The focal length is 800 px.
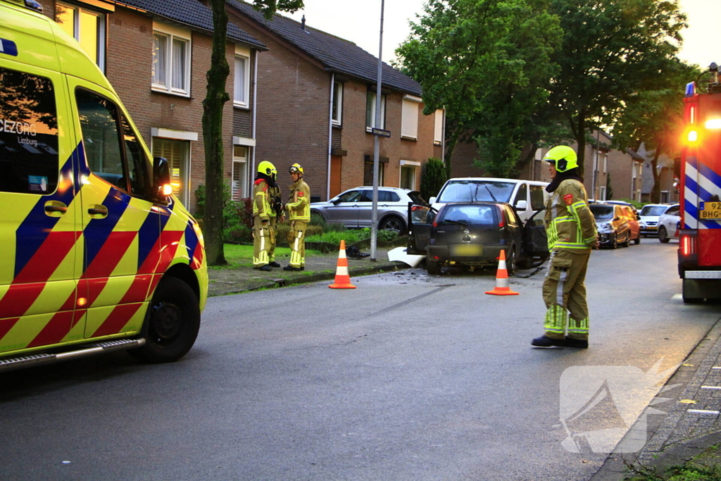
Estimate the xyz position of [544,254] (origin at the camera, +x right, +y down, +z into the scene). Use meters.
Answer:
(3.86, 0.30, 16.70)

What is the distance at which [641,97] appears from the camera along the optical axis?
40.5 m

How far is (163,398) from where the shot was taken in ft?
19.0

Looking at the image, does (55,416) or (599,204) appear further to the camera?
(599,204)

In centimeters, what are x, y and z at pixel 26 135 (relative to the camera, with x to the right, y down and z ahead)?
(-229, -72, 546)

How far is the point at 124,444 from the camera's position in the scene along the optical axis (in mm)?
4703

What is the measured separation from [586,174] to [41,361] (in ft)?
223

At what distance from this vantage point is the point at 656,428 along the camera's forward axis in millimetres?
5191

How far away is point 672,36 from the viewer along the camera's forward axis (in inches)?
1581

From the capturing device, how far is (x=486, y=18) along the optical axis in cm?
2797

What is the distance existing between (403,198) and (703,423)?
19.5 m

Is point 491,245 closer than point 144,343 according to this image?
No

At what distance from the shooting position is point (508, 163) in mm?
34844

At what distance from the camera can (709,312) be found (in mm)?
10969

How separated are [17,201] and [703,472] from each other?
4.49 m

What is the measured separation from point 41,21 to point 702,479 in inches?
204

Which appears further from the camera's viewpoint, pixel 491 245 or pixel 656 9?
pixel 656 9

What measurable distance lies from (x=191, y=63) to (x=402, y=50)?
8.63 meters

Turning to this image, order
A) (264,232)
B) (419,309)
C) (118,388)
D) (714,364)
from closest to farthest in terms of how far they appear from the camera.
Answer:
1. (118,388)
2. (714,364)
3. (419,309)
4. (264,232)

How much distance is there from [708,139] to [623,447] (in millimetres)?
7214

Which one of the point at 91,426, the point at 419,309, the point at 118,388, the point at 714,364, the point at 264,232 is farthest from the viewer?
the point at 264,232

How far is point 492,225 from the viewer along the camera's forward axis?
603 inches

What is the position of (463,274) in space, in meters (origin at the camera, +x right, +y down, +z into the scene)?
(2.10, 0.69, 16.25)
